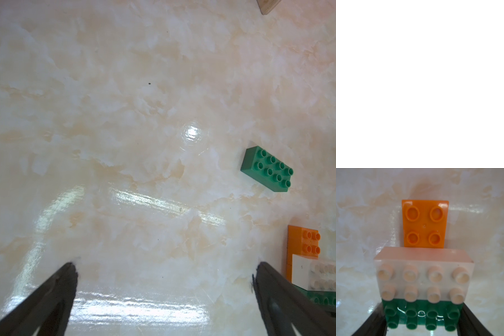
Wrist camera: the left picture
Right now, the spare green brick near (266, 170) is 0.19 metres from the gripper tips.
